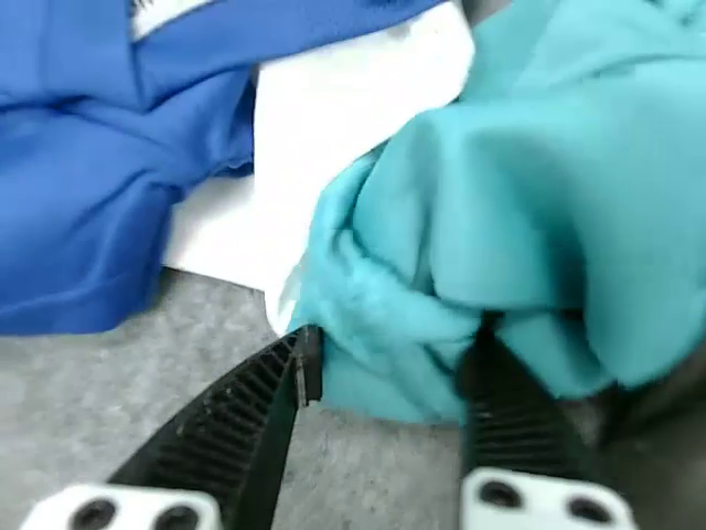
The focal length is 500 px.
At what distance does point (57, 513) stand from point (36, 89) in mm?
104

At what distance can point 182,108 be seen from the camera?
12.8cm

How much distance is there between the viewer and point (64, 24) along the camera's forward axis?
0.407ft

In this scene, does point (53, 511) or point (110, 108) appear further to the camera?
point (110, 108)

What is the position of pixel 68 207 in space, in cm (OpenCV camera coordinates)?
(-6.8, -1.3, 12.6)

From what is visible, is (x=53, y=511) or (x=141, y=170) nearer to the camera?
(x=53, y=511)

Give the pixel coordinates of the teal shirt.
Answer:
[530, 211]

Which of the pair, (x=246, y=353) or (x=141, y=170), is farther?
(x=246, y=353)

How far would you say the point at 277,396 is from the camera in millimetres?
103

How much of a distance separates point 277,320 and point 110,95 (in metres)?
0.073

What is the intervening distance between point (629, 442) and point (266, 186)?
0.450 ft

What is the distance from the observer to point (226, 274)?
150 millimetres

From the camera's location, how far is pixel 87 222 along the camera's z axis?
0.424 ft

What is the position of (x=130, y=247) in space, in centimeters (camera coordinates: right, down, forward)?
(-5.6, -0.3, 13.5)

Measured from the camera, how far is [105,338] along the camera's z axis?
0.151 meters

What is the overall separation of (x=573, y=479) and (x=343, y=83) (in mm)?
105

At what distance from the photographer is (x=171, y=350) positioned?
15.2 cm

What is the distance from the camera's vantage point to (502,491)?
0.075m
